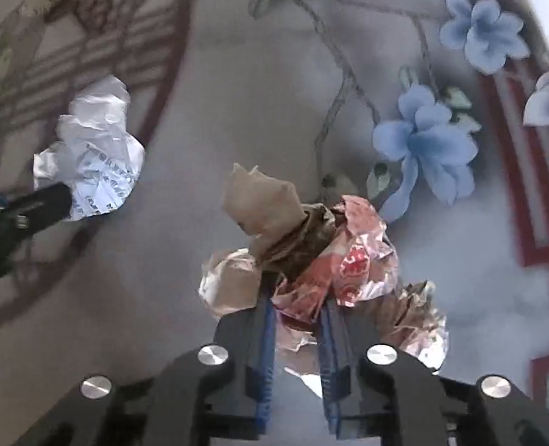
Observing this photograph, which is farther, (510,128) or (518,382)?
(510,128)

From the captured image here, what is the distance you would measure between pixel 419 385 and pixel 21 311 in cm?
26.6

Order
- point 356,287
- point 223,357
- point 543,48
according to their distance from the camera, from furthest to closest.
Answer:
1. point 543,48
2. point 356,287
3. point 223,357

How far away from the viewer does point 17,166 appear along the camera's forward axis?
26.3cm

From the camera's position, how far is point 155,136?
222 millimetres

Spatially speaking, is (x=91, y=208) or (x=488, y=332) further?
(x=91, y=208)

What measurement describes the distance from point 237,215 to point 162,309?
0.322 ft

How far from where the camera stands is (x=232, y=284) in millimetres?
123

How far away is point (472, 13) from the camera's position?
18.4 centimetres

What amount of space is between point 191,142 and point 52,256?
0.13 meters

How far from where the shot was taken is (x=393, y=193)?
173mm

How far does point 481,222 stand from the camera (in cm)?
15.7

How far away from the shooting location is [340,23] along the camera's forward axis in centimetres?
20.7

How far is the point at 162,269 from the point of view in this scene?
0.20 m

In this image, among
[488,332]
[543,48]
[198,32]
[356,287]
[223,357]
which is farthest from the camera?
[198,32]

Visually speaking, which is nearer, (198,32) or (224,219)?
(224,219)

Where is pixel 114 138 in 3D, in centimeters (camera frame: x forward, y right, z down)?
(18.4, -8.6, -4.4)

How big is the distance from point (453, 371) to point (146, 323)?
15.6cm

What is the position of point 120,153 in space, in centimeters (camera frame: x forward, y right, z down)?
(18.8, -8.3, -3.6)

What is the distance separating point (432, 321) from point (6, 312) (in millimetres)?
284

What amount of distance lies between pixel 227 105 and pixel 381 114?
9.0cm

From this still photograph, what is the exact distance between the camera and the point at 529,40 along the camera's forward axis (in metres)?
0.17

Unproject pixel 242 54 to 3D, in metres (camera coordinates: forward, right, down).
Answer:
(0.220, -0.021, -0.106)
